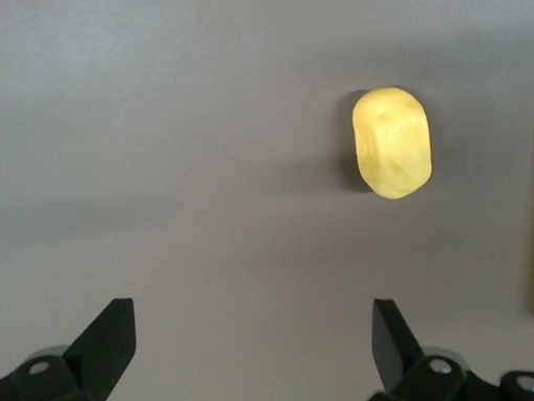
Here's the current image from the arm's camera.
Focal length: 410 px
The gap between the jaw tips and the lumpy yellow potato is about 7.2 in.
